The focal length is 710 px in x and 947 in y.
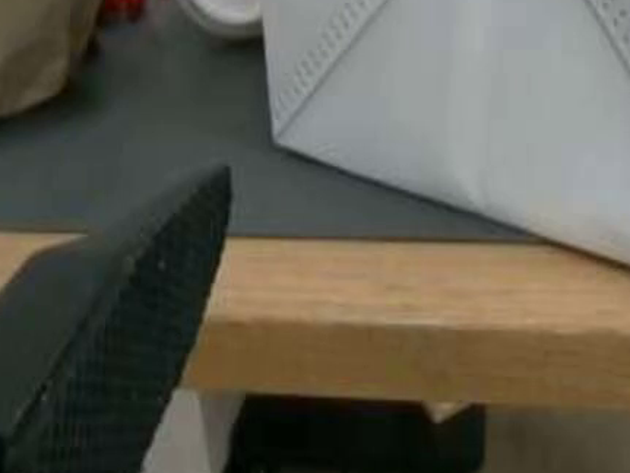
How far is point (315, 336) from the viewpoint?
20.3 centimetres

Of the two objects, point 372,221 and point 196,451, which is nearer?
point 372,221

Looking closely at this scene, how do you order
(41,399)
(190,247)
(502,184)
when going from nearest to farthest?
(41,399)
(190,247)
(502,184)

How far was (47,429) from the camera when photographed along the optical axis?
77 mm

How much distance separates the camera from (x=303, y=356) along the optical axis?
8.12 inches

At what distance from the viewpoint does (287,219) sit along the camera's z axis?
0.815 feet

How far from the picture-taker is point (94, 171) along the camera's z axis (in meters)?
0.304

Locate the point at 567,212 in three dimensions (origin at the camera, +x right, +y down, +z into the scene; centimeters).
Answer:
(7.7, -0.5, 20.8)

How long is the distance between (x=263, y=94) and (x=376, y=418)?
92.9 centimetres

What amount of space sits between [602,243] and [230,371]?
0.370ft

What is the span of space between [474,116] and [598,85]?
0.045 m

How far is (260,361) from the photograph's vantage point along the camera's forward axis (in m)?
0.211

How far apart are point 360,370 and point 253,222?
6.6 cm

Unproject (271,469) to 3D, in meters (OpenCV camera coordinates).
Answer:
(-0.067, 0.297, 1.279)

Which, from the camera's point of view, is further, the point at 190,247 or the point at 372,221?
the point at 372,221

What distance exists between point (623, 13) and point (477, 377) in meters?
0.085

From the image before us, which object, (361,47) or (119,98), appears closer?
(361,47)

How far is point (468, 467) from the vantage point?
1141 mm

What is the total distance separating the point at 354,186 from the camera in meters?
0.262

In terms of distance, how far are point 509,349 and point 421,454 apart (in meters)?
1.004

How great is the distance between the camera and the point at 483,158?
0.741 ft

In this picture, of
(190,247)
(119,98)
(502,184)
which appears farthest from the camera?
(119,98)

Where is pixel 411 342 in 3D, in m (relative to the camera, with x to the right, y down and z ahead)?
(0.027, 0.022, 0.195)
